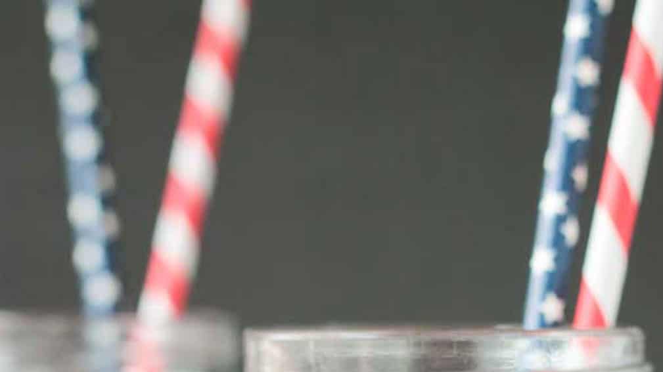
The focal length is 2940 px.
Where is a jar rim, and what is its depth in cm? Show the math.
Pixel: (432, 357)
Endpoints: (247, 360), (644, 353)
Size in the image = √((644 - 247)² + (360 - 353)²) = 397 px
True size ≈ 6.6 cm
Depth = focal length · true size / size in the image = 2940 · 6.6 / 397 = 48.9 cm
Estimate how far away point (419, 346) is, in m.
0.488
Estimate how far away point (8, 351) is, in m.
0.599
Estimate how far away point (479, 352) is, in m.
0.487
